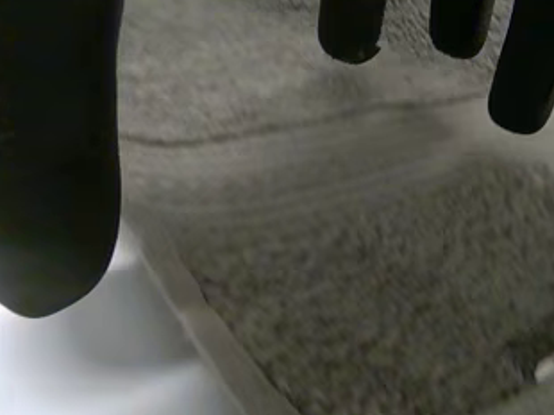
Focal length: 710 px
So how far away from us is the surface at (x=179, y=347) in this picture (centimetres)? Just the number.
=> 13.8
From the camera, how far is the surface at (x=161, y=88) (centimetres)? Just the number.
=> 18.8
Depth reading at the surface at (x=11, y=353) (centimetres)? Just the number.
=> 13.4
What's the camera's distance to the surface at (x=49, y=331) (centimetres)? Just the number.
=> 13.8
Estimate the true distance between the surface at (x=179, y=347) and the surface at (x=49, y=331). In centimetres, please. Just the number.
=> 2.5
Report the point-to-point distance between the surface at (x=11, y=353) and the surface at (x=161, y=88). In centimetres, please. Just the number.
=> 8.1
